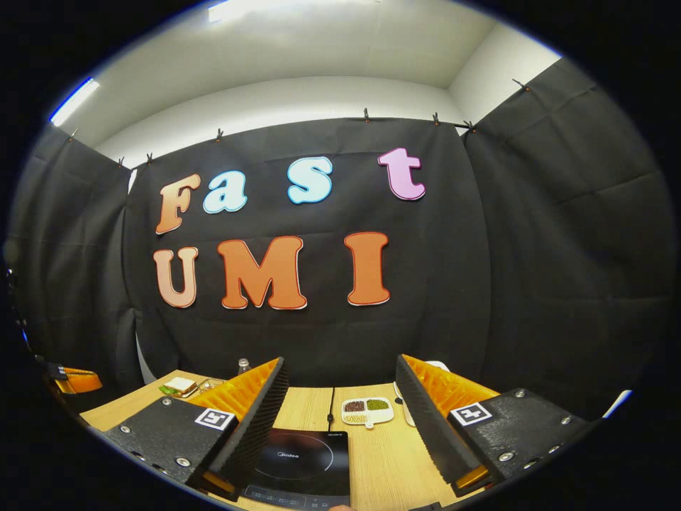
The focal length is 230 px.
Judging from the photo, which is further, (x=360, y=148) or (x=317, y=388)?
(x=360, y=148)

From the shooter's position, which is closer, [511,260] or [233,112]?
[511,260]

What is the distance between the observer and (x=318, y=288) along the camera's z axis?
0.797 meters

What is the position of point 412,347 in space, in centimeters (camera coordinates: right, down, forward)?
(27.7, 39.6, 77.2)

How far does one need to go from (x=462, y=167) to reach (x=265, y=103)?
1128mm

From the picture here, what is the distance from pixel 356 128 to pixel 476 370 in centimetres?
134.1

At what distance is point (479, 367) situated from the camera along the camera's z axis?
750 mm

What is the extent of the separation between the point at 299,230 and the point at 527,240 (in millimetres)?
881

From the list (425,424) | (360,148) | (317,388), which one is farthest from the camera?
(360,148)

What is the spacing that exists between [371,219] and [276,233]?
1.174ft

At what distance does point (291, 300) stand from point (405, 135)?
37.21 inches

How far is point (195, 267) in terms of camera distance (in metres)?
0.807

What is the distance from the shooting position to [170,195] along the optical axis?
0.823m

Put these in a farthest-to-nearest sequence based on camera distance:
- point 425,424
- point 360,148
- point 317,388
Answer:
1. point 360,148
2. point 317,388
3. point 425,424

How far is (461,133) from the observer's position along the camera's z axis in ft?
3.009

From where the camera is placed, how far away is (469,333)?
76.9cm

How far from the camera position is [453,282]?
2.603 ft

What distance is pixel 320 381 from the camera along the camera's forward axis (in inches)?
29.82

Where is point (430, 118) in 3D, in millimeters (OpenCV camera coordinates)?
(494, -857, 959)

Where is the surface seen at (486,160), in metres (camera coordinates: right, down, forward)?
(0.678, -0.505, 0.802)

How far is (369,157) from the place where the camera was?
857mm

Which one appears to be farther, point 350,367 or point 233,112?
point 233,112

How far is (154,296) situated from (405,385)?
1108mm
